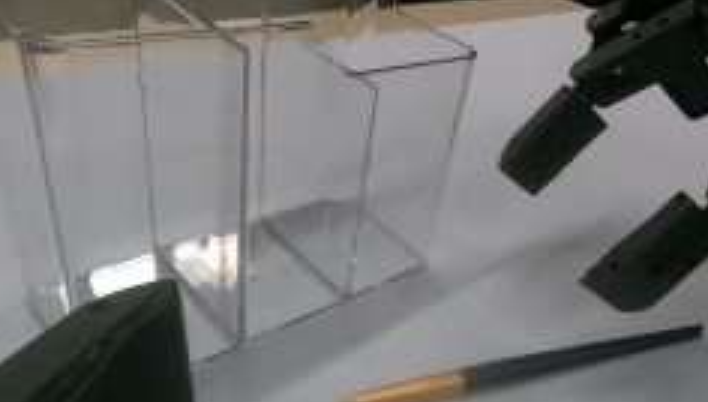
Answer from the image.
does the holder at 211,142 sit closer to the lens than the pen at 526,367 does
yep
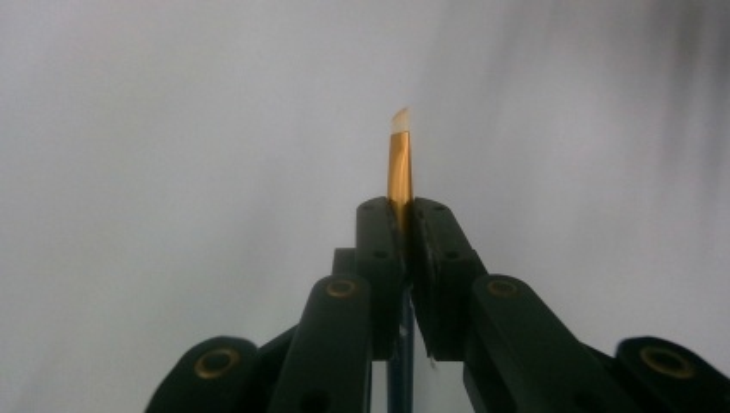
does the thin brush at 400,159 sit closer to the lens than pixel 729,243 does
yep
